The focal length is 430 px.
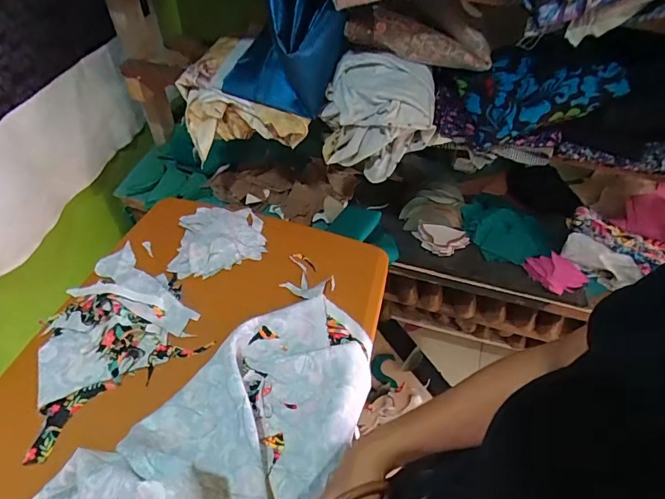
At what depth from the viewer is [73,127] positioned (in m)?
0.931

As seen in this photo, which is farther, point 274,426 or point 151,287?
point 151,287

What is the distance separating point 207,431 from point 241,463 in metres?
0.079

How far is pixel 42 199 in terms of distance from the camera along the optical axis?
906 mm

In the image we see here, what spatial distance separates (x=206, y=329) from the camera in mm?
672

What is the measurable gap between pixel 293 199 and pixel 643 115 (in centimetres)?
68.2

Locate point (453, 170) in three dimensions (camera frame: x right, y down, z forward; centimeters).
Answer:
(31.4, -20.5, 111.7)

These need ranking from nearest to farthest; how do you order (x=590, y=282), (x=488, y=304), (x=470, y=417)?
(x=470, y=417) < (x=590, y=282) < (x=488, y=304)

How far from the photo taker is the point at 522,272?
0.890m

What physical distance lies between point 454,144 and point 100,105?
785 mm

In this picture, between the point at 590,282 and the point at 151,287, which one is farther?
the point at 590,282

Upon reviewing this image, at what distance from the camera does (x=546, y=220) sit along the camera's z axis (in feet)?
3.239

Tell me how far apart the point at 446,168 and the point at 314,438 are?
0.797m

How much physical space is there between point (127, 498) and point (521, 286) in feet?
2.515

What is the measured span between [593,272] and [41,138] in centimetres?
116.3

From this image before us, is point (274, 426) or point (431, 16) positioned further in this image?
point (431, 16)

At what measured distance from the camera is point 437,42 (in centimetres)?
72.4

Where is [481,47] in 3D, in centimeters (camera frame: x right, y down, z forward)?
(24.8, -33.5, 71.5)

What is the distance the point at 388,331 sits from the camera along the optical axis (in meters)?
1.435

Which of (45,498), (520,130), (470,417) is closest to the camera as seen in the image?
(470,417)

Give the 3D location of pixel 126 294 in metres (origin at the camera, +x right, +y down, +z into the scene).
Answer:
(-0.329, 0.071, 0.688)

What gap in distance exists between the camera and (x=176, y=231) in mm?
809

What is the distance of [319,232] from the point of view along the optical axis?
0.779 m
